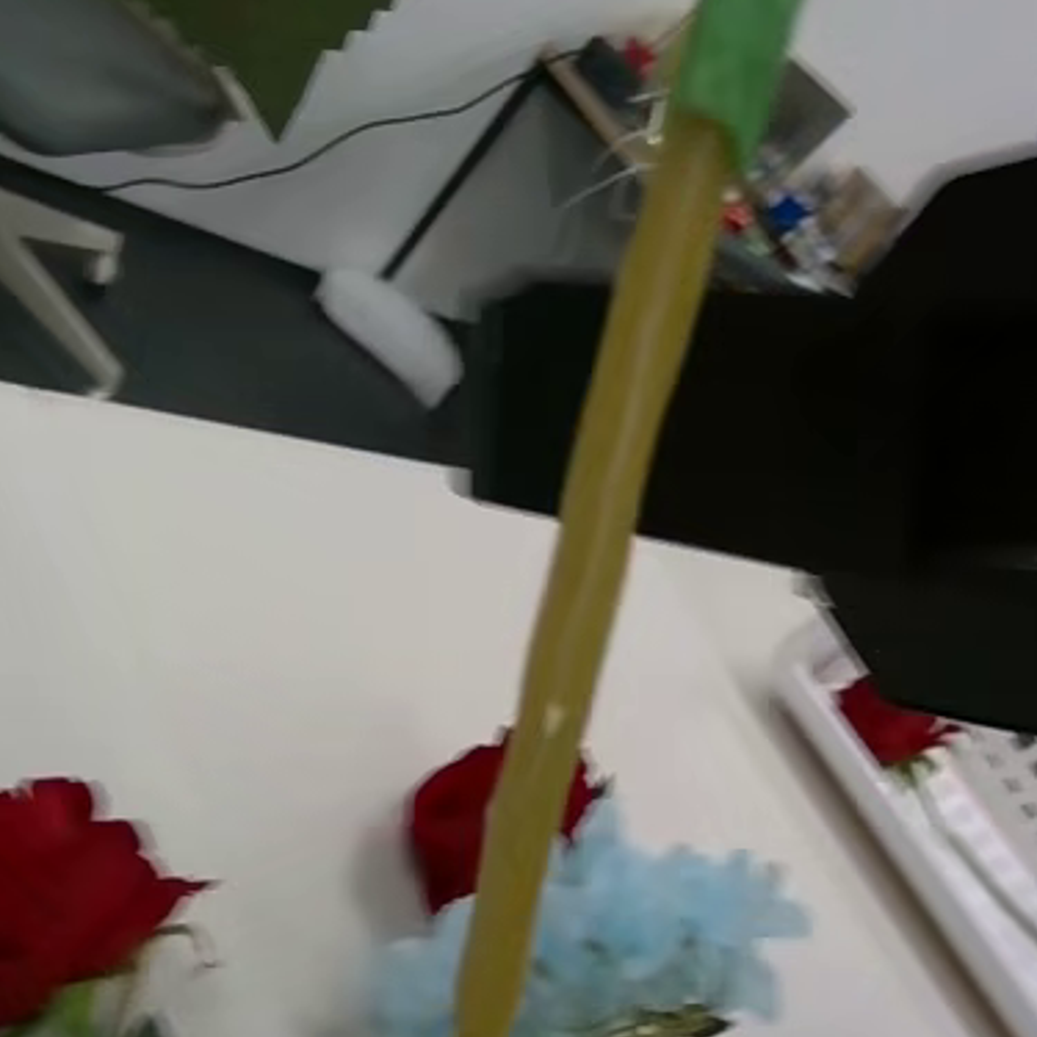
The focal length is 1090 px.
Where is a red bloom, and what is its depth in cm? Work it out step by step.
Location: (889, 734)
Edge pixels: (837, 700), (926, 749)
Apparent span = √((926 - 837)² + (749 - 700)²) = 102 px
Actual span ≈ 7.1 cm
Distance = focal length · actual span / apparent span = 1090 · 7.1 / 102 = 75.9 cm
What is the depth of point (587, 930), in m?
0.37
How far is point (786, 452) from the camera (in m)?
0.11
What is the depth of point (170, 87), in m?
1.48
